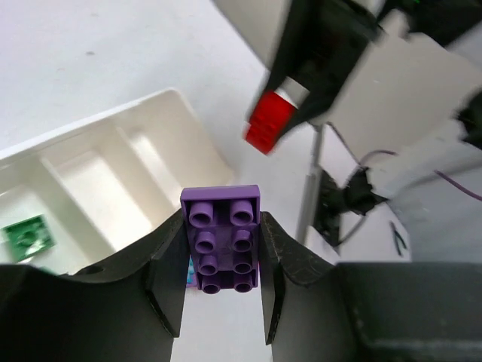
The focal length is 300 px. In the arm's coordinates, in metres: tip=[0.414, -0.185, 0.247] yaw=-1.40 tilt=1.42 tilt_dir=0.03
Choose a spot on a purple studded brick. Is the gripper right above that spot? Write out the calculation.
Purple studded brick: at (221, 215)
Going straight down, the gripper lands at: (77, 276)
Offset right in the image: about -0.012 m (measured parallel to the ground, though from here the point appears right of the landing spot)
Offset up in the image: about -0.007 m (measured parallel to the ground, though from here the point appears above the landing spot)
Image right, in the arm's axes = (cos(yaw), sin(yaw)) = (cos(-1.40), sin(-1.40)) = (0.170, -0.985)
Image up, in the arm's axes = (-sin(yaw), cos(yaw)) = (0.985, 0.170)
Move = offset right * image right + offset up * image up = -0.012 * (0.170, -0.985) + (-0.007) * (0.985, 0.170) = (-0.009, 0.011) m
Goal = tip + move = (0.414, -0.185) + (-0.009, 0.011) = (0.405, -0.174) m
Length of the move = sqrt((-0.009)^2 + 0.011^2) = 0.014 m
Lined up (within 0.02 m)? 0.014 < 0.02, so yes
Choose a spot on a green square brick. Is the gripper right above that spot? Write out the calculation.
Green square brick: at (28, 237)
Going straight down, the gripper lands at: (77, 276)
Offset right in the image: about -0.055 m
Offset up in the image: about 0.024 m
Image right, in the arm's axes = (cos(yaw), sin(yaw)) = (cos(-1.40), sin(-1.40)) = (0.170, -0.985)
Image up, in the arm's axes = (-sin(yaw), cos(yaw)) = (0.985, 0.170)
Move = offset right * image right + offset up * image up = -0.055 * (0.170, -0.985) + 0.024 * (0.985, 0.170) = (0.014, 0.058) m
Goal = tip + move = (0.414, -0.185) + (0.014, 0.058) = (0.428, -0.127) m
Length of the move = sqrt(0.014^2 + 0.058^2) = 0.060 m
Lined up (within 0.02 m)? 0.060 >= 0.02, so no
